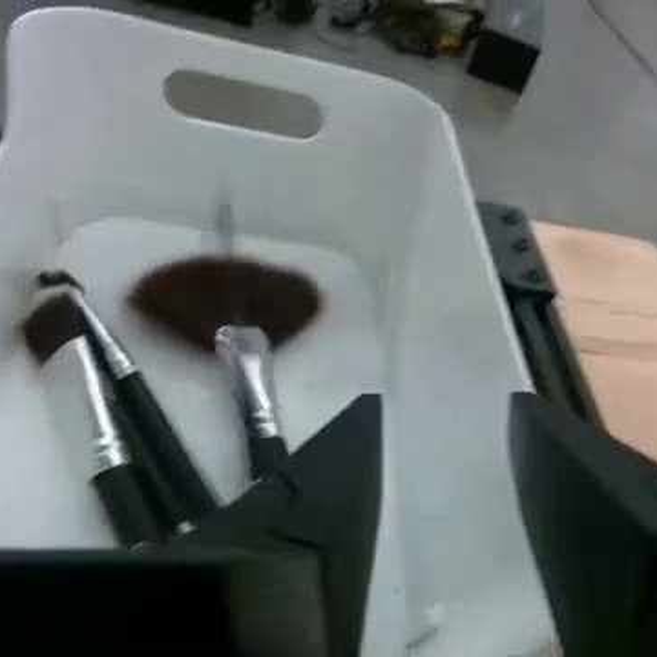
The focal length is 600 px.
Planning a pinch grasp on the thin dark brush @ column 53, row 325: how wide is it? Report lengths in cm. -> 2.0 centimeters
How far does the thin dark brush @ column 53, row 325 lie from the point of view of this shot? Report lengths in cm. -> 18.9 centimeters
